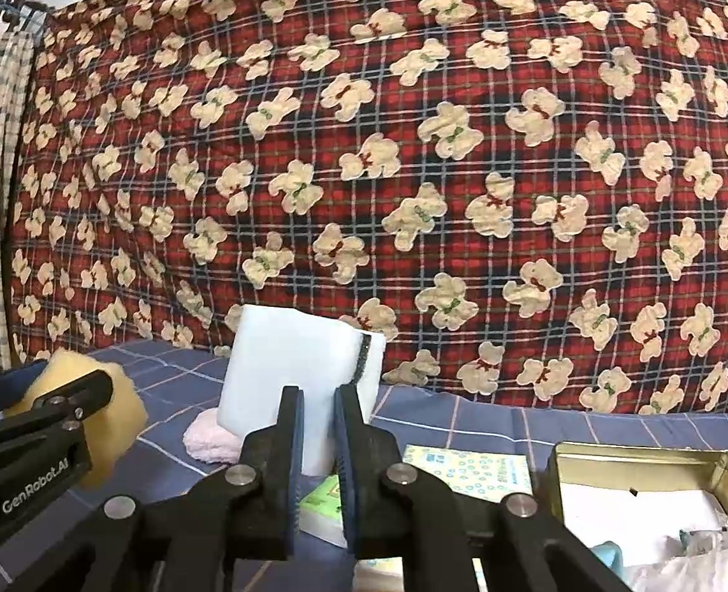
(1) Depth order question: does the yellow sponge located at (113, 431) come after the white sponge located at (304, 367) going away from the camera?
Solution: Yep.
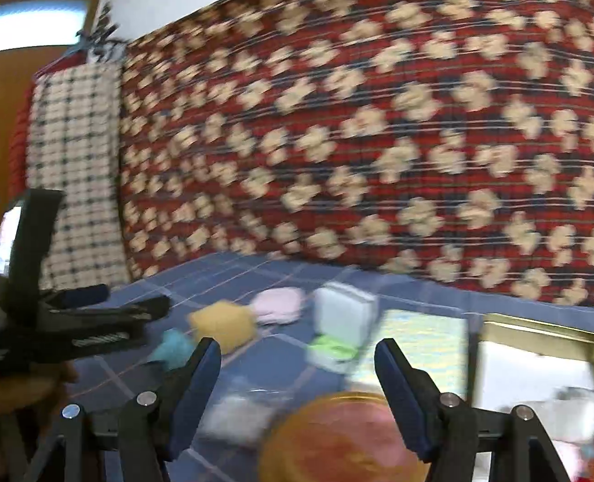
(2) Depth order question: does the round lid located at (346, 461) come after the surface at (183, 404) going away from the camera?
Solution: Yep.
